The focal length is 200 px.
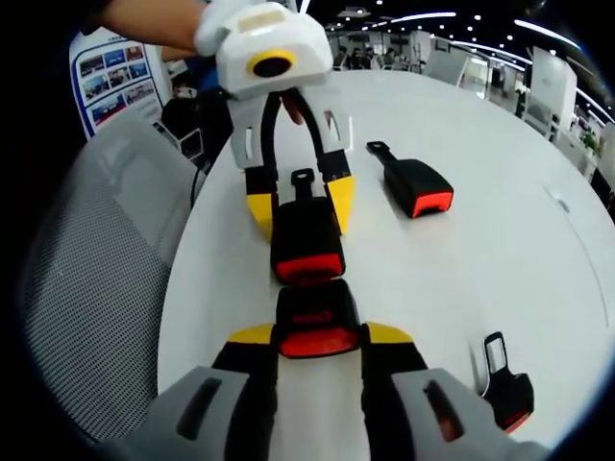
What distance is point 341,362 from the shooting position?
11.1 centimetres

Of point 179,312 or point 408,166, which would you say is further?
point 408,166

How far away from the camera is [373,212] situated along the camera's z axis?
0.620 ft

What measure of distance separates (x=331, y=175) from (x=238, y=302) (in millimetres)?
126

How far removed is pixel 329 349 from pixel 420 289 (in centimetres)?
8.1

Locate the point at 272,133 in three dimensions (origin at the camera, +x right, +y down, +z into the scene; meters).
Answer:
(-0.037, -0.087, 0.156)

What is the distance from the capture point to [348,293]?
12.3 centimetres

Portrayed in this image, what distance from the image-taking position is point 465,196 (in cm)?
18.6

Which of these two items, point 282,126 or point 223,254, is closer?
point 223,254

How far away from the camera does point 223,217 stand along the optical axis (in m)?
0.219

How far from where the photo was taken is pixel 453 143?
10.50 inches

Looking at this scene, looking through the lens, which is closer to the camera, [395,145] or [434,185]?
[434,185]

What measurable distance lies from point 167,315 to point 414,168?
0.937ft

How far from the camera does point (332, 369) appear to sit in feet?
0.358

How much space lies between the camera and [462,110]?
1.344 ft

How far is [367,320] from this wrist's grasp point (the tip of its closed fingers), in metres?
0.032

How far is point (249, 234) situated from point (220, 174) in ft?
0.532

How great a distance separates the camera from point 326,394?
0.323ft

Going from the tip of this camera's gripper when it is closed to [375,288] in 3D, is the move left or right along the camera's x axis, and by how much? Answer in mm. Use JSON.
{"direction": "right", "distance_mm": 40}

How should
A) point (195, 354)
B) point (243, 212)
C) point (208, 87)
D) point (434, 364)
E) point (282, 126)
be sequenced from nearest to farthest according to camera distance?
point (434, 364) → point (195, 354) → point (243, 212) → point (282, 126) → point (208, 87)

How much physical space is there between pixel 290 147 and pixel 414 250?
0.248 metres

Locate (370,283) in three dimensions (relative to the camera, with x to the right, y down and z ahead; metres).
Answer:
(0.041, 0.037, 0.144)

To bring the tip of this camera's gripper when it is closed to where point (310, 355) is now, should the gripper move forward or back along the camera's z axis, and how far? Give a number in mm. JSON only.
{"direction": "back", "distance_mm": 19}

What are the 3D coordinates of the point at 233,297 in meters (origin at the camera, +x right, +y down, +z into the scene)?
(-0.068, 0.052, 0.152)

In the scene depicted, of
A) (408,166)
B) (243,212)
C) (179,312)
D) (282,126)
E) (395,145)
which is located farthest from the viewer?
(282,126)

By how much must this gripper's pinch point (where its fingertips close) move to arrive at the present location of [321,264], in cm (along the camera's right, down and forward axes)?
(0.0, -4.2, 0.7)

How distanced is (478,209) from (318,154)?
18.2 cm
